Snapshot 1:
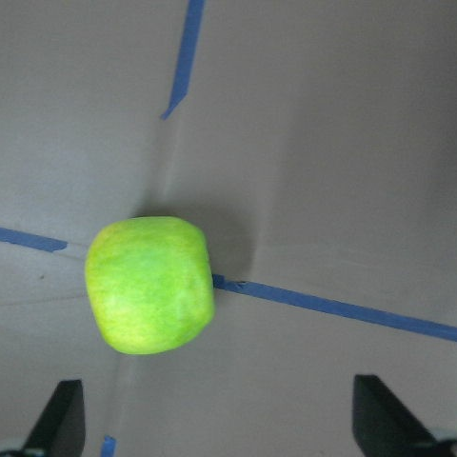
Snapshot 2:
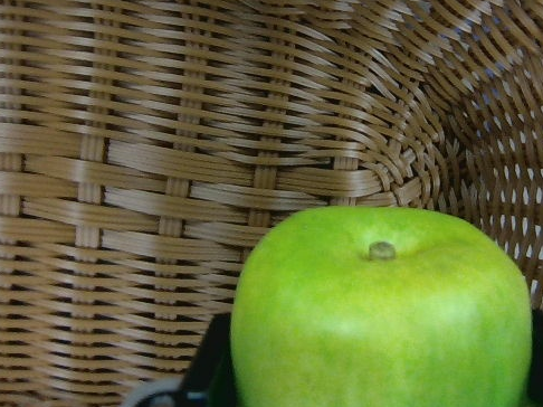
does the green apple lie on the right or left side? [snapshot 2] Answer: Right
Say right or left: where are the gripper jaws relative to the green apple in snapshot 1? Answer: Right
